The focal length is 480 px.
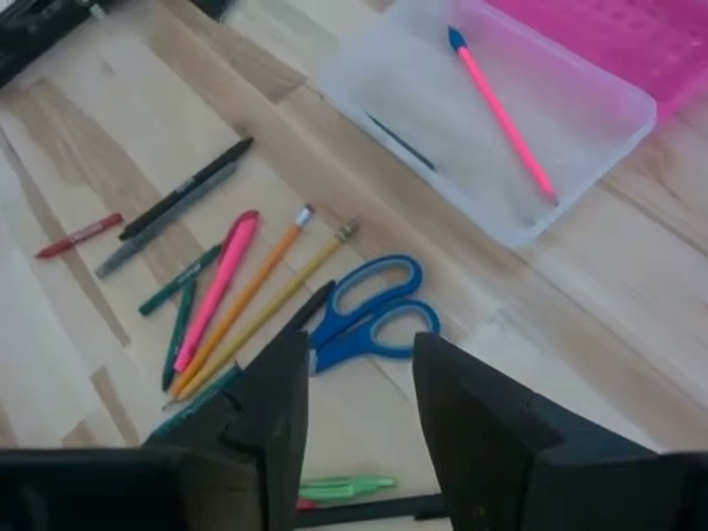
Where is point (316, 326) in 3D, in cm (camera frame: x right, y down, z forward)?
(-2.8, 4.4, 34.4)

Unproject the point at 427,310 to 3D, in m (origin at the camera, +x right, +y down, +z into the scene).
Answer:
(0.049, 0.030, 0.328)

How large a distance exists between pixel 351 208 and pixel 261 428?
0.322 metres

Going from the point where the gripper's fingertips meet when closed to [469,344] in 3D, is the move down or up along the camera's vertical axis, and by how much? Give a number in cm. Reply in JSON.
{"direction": "down", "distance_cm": 3.3}

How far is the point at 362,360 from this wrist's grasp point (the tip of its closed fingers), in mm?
227

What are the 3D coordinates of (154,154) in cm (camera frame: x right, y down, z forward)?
(-18.8, -10.5, 43.6)

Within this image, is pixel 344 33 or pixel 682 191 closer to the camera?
pixel 682 191

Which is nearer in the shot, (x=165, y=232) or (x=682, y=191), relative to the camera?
(x=682, y=191)

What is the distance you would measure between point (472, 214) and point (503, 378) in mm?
279

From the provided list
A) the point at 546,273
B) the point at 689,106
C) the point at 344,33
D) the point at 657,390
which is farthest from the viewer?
the point at 344,33

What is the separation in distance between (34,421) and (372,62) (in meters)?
0.411

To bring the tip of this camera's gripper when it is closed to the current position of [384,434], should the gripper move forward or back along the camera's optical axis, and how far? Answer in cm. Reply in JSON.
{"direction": "forward", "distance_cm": 20.2}

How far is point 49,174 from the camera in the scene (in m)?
0.452

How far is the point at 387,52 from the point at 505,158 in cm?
14.9

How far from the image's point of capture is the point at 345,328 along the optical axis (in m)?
0.334

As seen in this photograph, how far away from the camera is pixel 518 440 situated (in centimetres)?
6.3

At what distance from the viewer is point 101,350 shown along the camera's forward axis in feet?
1.213

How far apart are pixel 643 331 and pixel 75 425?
0.404 metres

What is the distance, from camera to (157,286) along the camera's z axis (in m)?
0.382

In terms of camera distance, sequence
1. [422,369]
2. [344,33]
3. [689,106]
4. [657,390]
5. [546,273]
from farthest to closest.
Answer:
1. [344,33]
2. [689,106]
3. [546,273]
4. [657,390]
5. [422,369]

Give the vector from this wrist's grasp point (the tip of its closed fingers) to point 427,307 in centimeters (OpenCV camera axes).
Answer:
(4.7, 0.9, 22.0)

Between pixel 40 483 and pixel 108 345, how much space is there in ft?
1.256

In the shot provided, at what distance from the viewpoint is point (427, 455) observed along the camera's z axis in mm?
303

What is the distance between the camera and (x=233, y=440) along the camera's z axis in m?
0.059

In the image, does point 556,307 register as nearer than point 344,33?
Yes

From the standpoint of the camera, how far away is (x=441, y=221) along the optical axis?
0.360 m

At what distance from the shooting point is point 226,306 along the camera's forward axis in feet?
1.198
